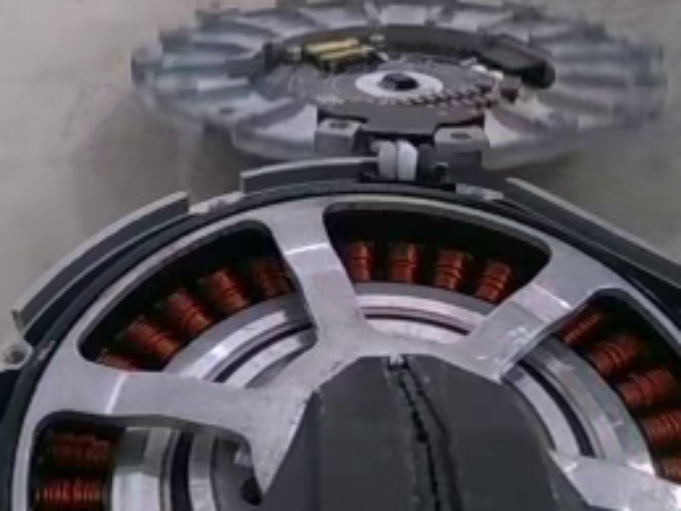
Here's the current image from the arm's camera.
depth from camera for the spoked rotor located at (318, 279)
~5.1 in
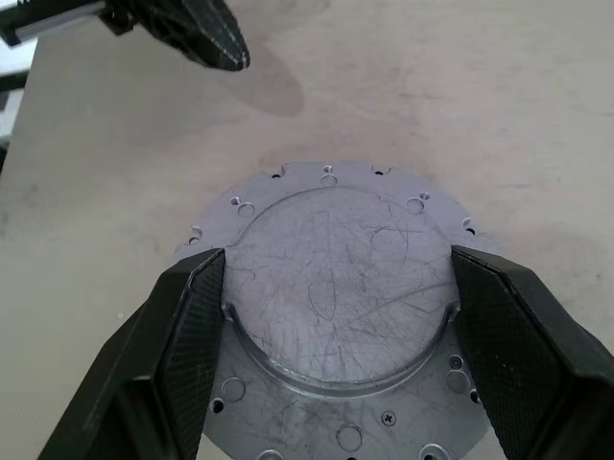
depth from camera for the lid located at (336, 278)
~3.8 in
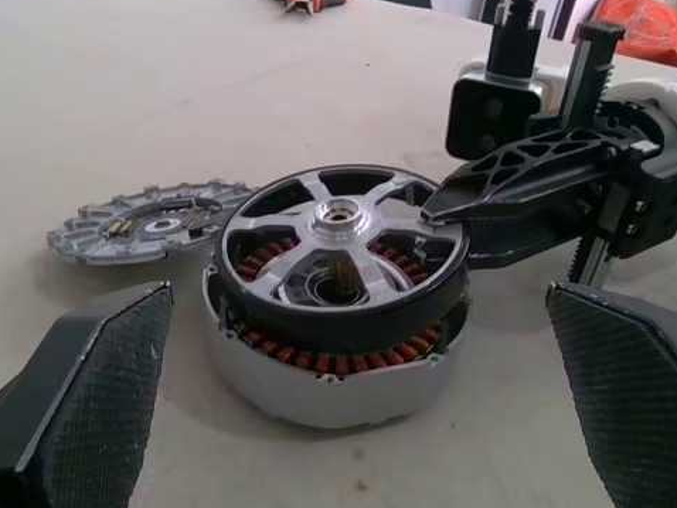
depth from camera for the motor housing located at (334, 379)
~6.1 in
